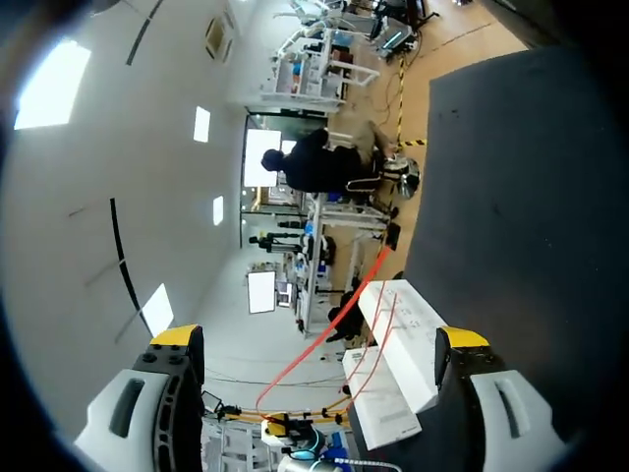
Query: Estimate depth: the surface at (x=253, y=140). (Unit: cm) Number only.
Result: 181.4
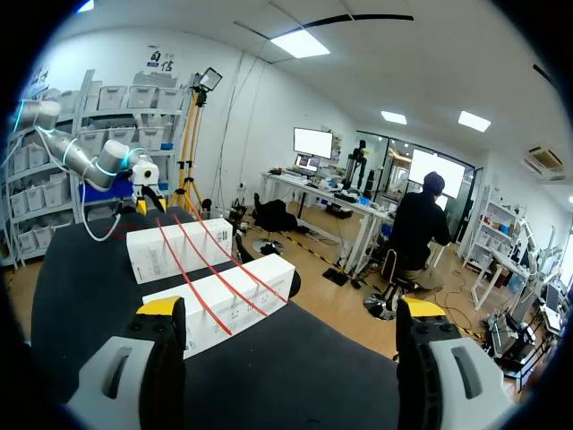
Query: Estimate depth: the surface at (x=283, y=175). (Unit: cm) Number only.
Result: 242.9
